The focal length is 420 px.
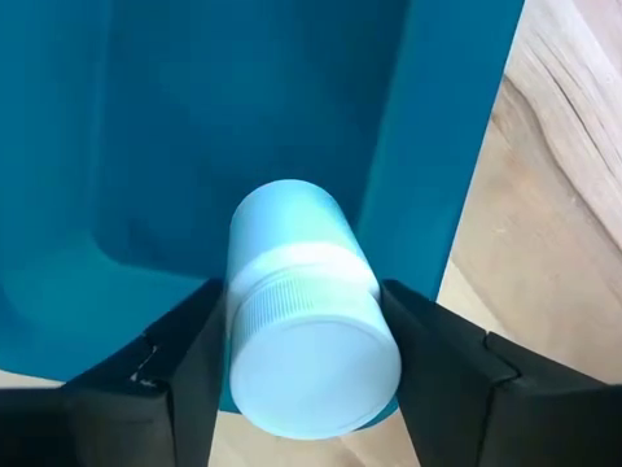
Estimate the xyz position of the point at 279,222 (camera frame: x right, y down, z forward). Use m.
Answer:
(-0.009, -0.003, 0.111)

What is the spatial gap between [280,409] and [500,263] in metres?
0.128

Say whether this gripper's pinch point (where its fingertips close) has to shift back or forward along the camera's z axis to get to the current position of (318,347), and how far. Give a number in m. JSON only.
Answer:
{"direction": "back", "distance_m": 0.026}

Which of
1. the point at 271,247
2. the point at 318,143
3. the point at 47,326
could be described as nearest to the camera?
the point at 271,247

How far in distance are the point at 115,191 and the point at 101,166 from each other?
0.037 feet

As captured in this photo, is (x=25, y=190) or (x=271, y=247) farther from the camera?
(x=25, y=190)

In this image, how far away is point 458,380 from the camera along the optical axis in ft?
0.237

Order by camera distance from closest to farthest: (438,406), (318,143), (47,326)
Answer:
(438,406) → (47,326) → (318,143)

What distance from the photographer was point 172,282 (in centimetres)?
17.3

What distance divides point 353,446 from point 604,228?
14.3cm

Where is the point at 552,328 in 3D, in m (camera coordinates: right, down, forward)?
(0.103, 0.041, 0.190)

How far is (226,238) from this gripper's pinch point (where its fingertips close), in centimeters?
7.3

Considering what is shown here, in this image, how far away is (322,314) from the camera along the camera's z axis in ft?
0.267

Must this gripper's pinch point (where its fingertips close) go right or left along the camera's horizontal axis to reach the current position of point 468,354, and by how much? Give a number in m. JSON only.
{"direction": "right", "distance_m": 0.025}

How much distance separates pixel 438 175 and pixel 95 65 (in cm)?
12.7

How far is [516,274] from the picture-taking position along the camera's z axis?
0.601ft

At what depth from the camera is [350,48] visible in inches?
6.13

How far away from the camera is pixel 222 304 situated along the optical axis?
0.090m

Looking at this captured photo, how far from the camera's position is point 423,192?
11.7cm

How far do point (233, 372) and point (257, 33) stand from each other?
0.404ft

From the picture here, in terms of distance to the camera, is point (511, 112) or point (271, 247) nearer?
point (271, 247)

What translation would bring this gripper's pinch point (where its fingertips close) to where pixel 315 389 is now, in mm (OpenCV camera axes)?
(1, 14, -23)

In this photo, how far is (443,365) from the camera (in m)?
0.076

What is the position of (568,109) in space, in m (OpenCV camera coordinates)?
(0.097, -0.047, 0.167)

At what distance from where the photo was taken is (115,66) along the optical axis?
15.3cm

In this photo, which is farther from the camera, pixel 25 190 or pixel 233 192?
pixel 233 192
